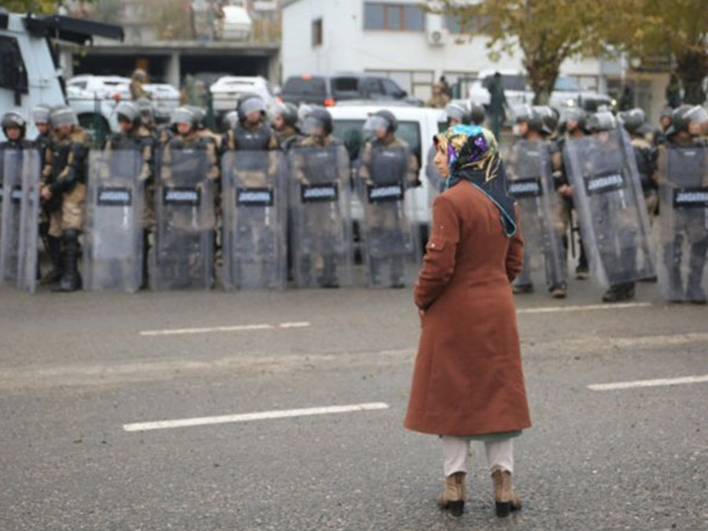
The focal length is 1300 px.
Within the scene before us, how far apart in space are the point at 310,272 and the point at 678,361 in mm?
4800

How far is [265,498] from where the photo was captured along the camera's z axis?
5.94 meters

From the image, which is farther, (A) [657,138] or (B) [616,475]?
(A) [657,138]

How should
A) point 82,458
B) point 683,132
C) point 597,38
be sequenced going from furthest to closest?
point 597,38 → point 683,132 → point 82,458

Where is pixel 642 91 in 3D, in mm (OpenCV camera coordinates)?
(11529, -6935, 51810)

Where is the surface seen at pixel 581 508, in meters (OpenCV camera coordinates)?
(1.01, 1.08, 5.76)

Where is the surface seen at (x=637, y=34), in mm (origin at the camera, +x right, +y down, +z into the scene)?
(6207, -5061, 28403)

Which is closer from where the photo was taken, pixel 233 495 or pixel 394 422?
pixel 233 495

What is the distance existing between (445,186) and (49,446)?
2709mm

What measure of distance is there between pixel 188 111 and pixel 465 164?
7955 millimetres

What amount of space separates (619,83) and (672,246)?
1649 inches

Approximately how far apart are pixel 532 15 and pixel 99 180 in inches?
709

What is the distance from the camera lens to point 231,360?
9.22m

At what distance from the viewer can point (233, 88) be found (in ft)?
114

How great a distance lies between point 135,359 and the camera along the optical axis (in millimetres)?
9275

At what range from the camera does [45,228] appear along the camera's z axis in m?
13.4

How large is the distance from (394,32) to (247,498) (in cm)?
4677

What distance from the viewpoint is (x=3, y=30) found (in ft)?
48.2

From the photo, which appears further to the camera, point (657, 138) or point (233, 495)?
point (657, 138)

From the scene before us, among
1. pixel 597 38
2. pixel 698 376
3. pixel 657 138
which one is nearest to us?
pixel 698 376

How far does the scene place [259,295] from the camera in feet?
41.1

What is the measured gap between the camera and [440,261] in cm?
538

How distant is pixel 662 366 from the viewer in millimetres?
8910
